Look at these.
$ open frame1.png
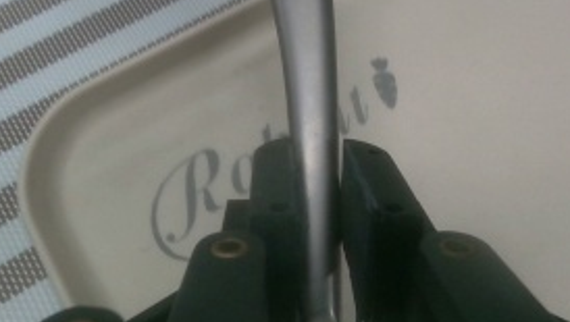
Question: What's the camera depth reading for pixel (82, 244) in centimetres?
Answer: ~14.3 cm

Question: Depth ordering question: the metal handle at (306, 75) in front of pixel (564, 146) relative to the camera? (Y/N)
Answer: Y

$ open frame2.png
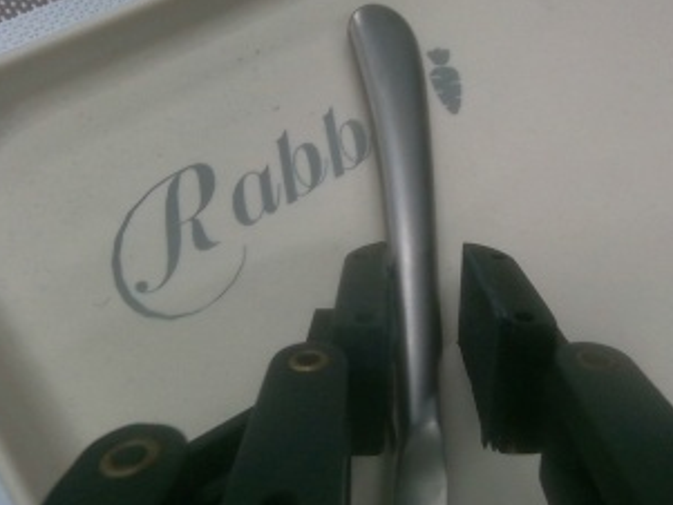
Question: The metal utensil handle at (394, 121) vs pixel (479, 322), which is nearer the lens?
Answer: pixel (479, 322)

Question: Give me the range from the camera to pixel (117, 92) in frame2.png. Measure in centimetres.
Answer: ~12.3 cm

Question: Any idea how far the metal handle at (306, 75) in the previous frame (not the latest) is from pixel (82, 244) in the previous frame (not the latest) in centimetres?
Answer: ~9.4 cm

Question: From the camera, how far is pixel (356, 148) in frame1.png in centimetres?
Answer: ~9.8 cm

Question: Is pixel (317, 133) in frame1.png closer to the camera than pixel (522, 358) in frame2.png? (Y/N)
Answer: N

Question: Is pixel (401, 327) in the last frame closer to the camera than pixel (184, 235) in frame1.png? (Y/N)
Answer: Y

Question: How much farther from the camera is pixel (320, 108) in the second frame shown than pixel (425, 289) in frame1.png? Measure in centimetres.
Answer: 5.6 cm

